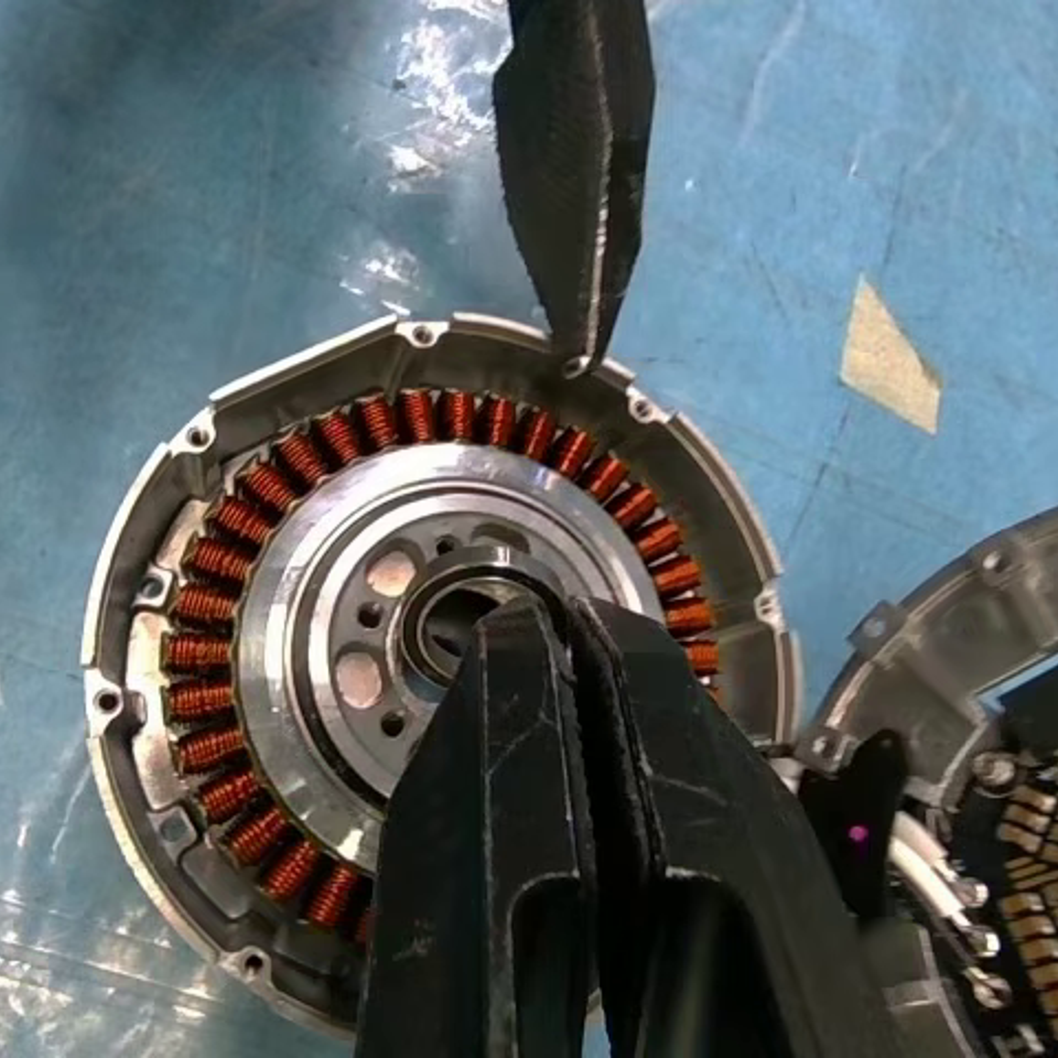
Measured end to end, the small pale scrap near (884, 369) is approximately 1.2 inches.
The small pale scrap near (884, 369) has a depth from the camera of 7.2 inches.
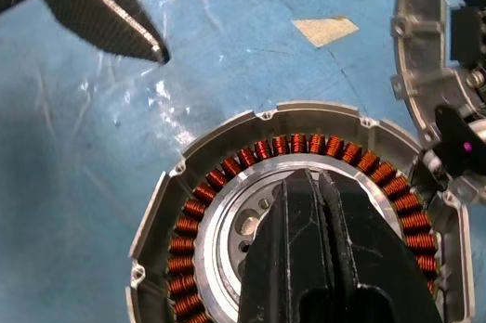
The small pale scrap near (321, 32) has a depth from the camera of 7.5 inches.
